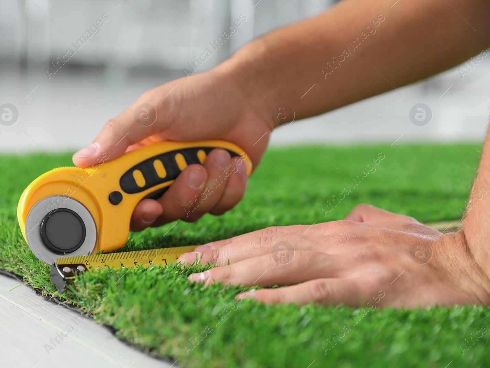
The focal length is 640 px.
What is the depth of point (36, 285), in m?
0.408
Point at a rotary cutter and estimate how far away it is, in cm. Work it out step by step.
Pixel: (103, 198)
Opposite edges: (23, 236), (232, 143)
Span in the image = sqrt((232 - 23)^2 + (236 - 143)^2) = 229 px
Physical span: about 15.6 cm
Distance from the camera = focal length * physical span / span in the image = 640 * 15.6 / 229 = 43.6 cm
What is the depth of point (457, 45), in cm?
51.5
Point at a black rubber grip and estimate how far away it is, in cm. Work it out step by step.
Pixel: (168, 166)
Opposite edges: (120, 187), (235, 152)
Span in the image = sqrt((235 - 120)^2 + (187 - 152)^2) = 120 px
Physical span: about 8.9 cm
Distance from the camera = focal length * physical span / span in the image = 640 * 8.9 / 120 = 47.5 cm
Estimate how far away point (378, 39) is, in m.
0.522
